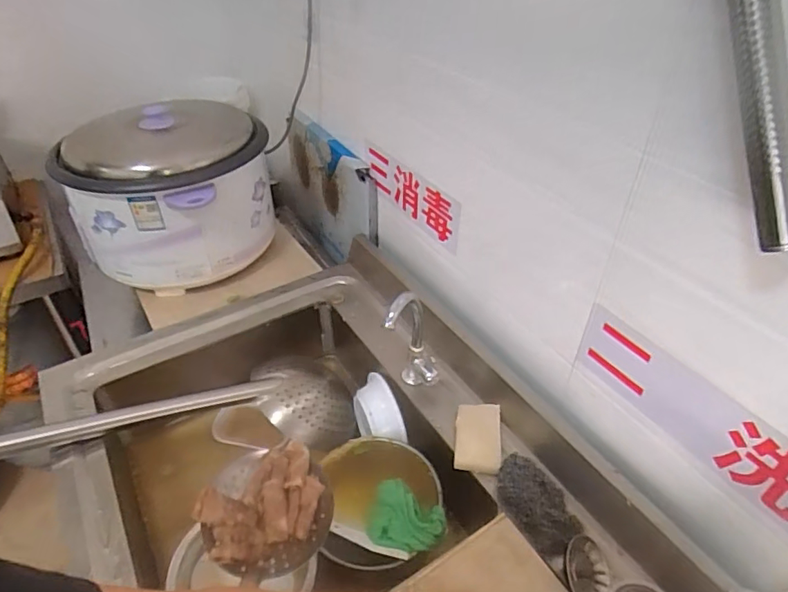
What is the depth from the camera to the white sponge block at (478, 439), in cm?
70.5
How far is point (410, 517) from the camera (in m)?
0.681
